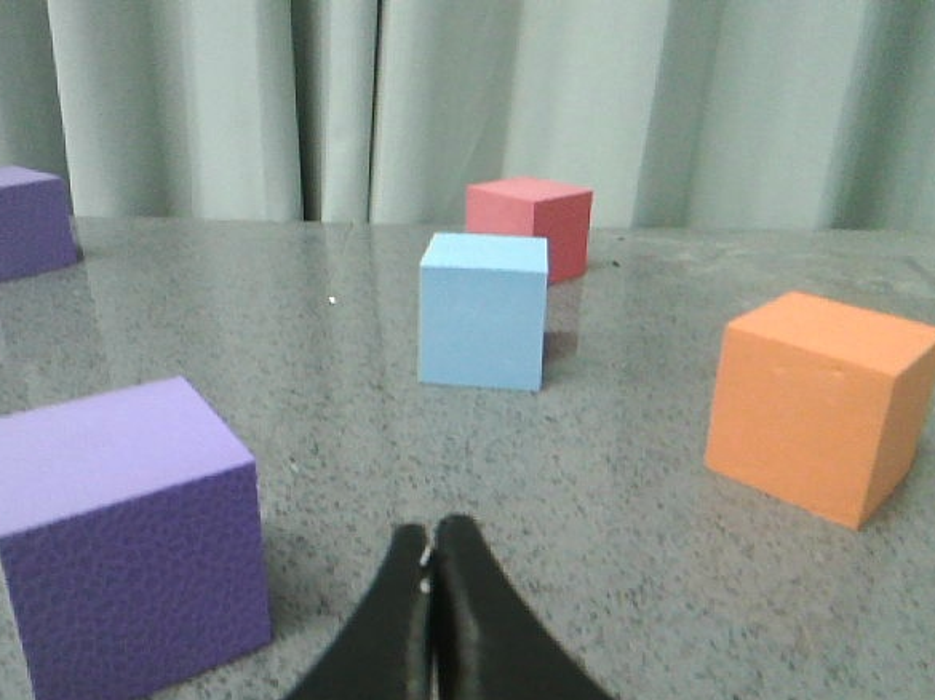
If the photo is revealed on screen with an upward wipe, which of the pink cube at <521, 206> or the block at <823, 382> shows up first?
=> The block
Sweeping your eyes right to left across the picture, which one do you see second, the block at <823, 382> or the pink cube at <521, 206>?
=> The pink cube
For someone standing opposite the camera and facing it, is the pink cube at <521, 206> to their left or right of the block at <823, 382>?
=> Right
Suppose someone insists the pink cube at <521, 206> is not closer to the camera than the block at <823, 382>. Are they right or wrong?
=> Right
